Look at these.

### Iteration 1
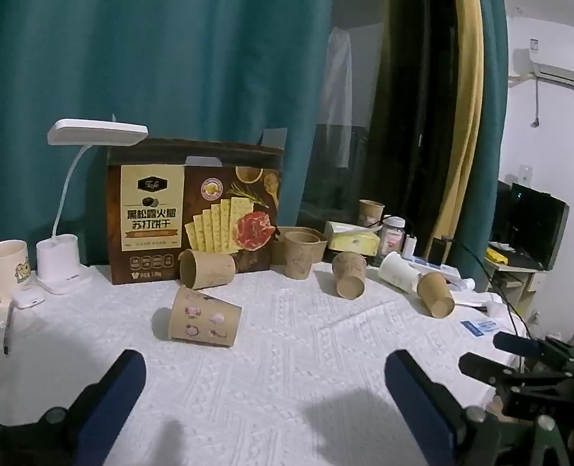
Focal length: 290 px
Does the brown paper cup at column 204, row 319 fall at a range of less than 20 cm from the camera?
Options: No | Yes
No
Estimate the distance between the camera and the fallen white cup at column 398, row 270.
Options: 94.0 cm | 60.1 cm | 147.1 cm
60.1 cm
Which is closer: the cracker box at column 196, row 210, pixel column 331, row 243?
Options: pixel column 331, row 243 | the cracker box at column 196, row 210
the cracker box at column 196, row 210
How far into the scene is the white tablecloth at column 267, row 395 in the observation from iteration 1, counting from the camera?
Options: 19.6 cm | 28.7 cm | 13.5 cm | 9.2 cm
28.7 cm
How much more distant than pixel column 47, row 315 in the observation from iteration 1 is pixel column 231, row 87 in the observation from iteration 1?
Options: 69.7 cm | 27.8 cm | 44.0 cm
27.8 cm

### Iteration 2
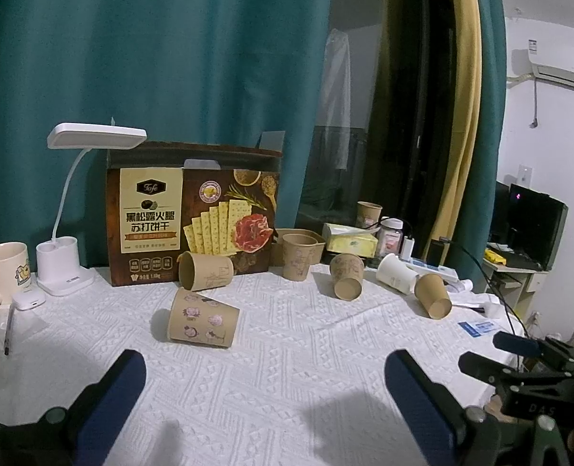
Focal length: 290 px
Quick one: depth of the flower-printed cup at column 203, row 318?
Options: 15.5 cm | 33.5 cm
33.5 cm
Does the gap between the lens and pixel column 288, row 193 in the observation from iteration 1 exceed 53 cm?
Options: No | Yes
Yes
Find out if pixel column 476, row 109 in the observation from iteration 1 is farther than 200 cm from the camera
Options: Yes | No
No
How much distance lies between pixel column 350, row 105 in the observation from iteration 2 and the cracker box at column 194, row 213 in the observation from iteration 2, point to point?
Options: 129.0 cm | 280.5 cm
129.0 cm
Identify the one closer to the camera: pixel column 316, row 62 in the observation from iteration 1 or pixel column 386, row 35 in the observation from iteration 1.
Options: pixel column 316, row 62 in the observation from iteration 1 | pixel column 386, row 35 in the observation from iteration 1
pixel column 316, row 62 in the observation from iteration 1
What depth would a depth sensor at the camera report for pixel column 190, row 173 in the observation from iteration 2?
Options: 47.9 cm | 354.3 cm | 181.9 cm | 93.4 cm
47.9 cm
